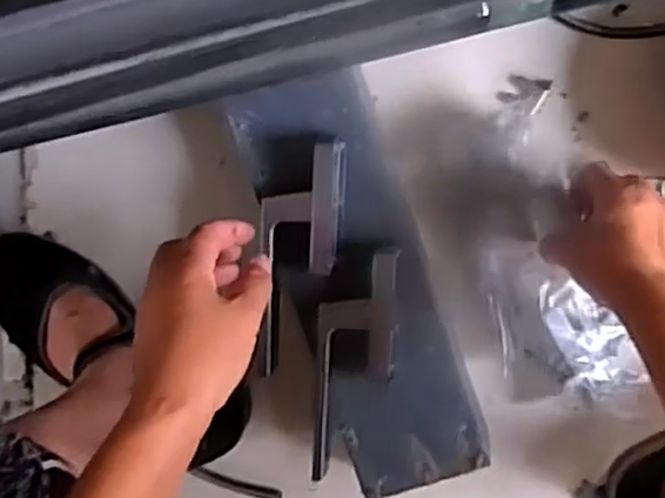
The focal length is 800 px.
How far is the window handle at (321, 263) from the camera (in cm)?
58.3
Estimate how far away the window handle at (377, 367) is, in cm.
58.4
